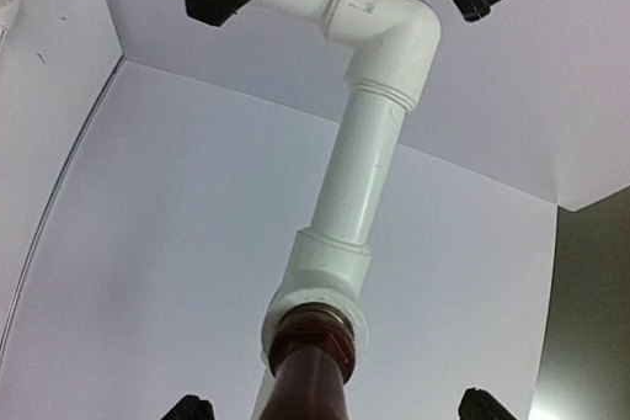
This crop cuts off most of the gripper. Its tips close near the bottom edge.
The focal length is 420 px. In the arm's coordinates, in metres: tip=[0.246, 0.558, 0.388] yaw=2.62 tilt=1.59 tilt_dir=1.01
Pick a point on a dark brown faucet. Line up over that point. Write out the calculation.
Dark brown faucet: at (313, 381)
Where the gripper would land: (313, 410)
Gap right in the picture ≈ 0.001 m
Gap up in the picture ≈ -0.009 m (as if seen from straight overhead; perspective puts the point's pixel above the landing spot)
Picture right, in the arm's axes = (cos(yaw), sin(yaw)) = (cos(2.62), sin(2.62)) = (-0.867, 0.498)
Picture up, in the arm's axes = (-sin(yaw), cos(yaw)) = (-0.498, -0.867)
Move = gap right * picture right + gap up * picture up = 0.001 * (-0.867, 0.498) + (-0.009) * (-0.498, -0.867) = (0.004, 0.008) m
New position = tip + move = (0.246, 0.558) + (0.004, 0.008) = (0.250, 0.566) m
Distance to move = sqrt(0.004^2 + 0.008^2) = 0.009 m
Lined up to begin with (within 0.02 m)? 0.009 < 0.02, so yes
